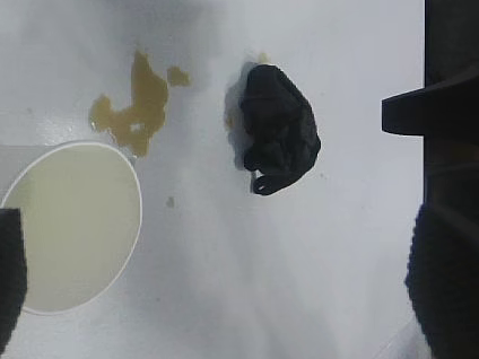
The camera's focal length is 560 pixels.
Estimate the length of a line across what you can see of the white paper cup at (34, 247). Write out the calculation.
Physical size ~ 6.4 cm
Edge pixels: (31, 147), (36, 312)
Apparent size = sqrt((36 - 31)**2 + (312 - 147)**2) = 165 px
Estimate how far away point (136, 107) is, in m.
0.357
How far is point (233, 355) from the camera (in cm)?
45.9
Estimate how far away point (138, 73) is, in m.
0.357
